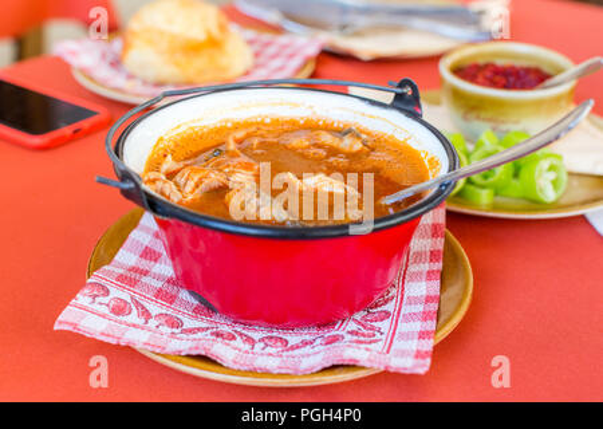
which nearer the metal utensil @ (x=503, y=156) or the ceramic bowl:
The metal utensil.
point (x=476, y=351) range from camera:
48.8 centimeters.
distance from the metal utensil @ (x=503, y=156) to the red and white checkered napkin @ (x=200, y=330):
17.5 centimeters.
